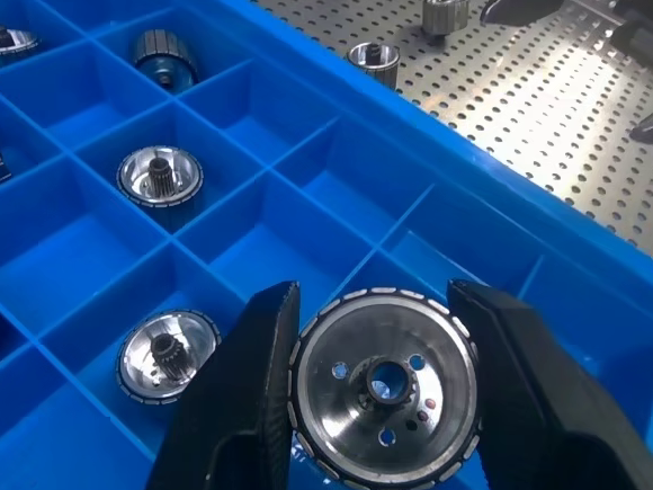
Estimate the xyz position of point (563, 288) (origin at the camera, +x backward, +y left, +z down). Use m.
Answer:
(-0.188, -0.102, 0.019)

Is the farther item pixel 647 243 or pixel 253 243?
pixel 647 243

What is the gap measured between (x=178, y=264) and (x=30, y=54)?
0.476ft

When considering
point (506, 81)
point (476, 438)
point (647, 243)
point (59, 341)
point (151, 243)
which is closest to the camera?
point (476, 438)

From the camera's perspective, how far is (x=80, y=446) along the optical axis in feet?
0.45

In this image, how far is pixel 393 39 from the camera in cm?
35.3

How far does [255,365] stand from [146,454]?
6.9 centimetres

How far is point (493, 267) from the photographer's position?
204 millimetres

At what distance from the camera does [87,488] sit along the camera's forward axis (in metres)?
0.13

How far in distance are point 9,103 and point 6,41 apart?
60 mm

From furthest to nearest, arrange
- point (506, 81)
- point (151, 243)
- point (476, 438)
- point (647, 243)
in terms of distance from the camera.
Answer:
1. point (506, 81)
2. point (647, 243)
3. point (151, 243)
4. point (476, 438)

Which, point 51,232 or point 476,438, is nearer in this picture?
point 476,438

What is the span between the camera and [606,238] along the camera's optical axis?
174 mm

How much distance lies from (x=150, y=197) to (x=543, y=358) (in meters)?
0.16

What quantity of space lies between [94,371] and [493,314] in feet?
0.45

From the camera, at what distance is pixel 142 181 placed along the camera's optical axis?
18.2 cm

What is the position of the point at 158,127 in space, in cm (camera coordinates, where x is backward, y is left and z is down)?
(-19.8, 7.5, -5.2)

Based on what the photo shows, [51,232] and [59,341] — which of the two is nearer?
[59,341]

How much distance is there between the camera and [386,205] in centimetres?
22.2

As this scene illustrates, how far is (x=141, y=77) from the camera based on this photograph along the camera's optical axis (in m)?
0.20

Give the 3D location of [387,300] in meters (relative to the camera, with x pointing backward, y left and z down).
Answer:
(-0.087, -0.012, 0.011)

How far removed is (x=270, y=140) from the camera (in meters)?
0.24

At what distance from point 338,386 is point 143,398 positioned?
80 mm
